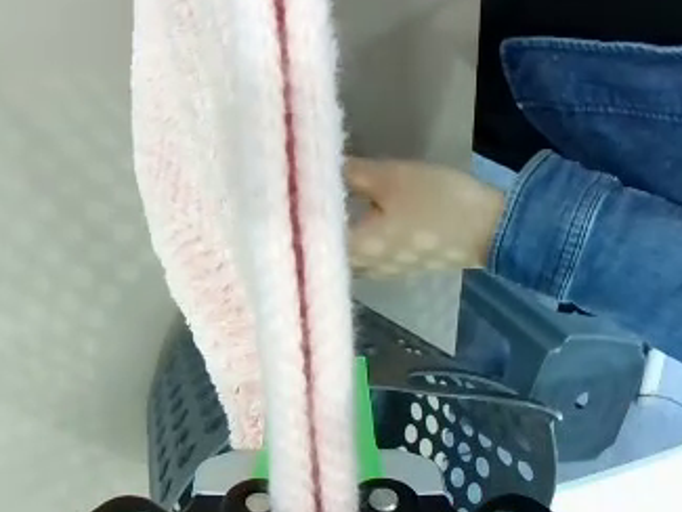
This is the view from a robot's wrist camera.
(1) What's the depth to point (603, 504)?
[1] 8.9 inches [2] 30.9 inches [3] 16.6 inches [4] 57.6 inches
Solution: [2]
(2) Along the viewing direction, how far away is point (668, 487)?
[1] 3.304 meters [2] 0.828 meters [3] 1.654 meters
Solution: [2]
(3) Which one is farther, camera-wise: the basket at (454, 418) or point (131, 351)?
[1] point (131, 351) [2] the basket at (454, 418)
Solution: [1]
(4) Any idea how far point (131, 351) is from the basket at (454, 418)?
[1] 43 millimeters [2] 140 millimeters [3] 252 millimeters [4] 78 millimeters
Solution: [3]
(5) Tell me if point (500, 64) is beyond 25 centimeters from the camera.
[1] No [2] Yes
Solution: [2]
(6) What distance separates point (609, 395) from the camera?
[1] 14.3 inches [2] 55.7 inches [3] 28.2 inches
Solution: [2]
